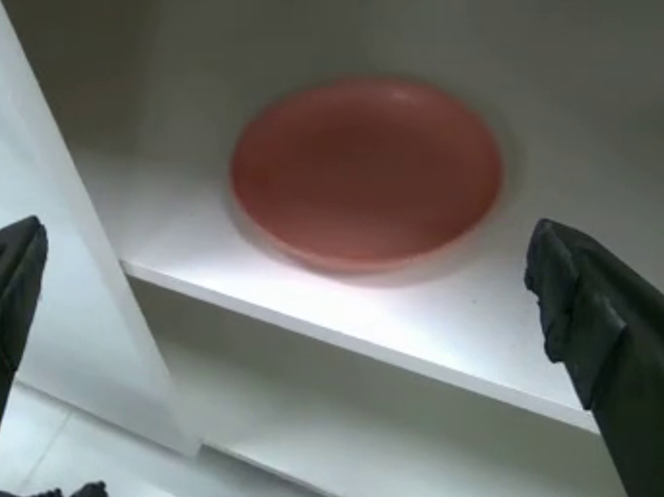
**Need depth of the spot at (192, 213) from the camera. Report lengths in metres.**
0.37 metres

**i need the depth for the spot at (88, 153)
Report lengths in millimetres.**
410 millimetres

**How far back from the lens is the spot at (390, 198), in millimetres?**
361 millimetres

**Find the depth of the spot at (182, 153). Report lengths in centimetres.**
40 centimetres

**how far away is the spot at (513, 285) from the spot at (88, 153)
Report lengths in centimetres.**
28 centimetres

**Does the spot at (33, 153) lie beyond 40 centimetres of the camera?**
no

